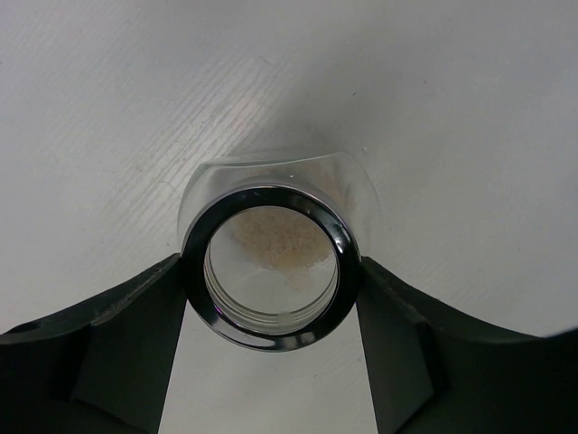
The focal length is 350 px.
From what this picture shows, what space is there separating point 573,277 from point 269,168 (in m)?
0.23

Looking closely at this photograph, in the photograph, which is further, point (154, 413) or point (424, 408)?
point (154, 413)

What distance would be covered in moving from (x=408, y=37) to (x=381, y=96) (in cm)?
3.6

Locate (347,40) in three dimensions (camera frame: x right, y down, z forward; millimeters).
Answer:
(36, -107, 205)

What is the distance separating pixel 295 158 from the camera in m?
0.22

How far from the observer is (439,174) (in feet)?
0.75

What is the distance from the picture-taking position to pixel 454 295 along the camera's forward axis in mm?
251

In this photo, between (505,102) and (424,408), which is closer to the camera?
(424,408)

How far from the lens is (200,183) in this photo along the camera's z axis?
225 mm

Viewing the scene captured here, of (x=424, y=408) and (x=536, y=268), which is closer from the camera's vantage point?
(x=424, y=408)

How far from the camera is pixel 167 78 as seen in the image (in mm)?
208

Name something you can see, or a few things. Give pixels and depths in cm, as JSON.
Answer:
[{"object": "silver-rimmed jar", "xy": [271, 194], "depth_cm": 12.3}]

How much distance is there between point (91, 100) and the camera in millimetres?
210

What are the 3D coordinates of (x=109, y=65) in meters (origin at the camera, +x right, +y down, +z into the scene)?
(-0.103, -0.093, 0.205)

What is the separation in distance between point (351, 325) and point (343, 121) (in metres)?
0.14

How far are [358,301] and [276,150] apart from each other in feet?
0.39

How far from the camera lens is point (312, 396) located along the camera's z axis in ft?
0.89

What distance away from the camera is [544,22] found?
0.674 ft
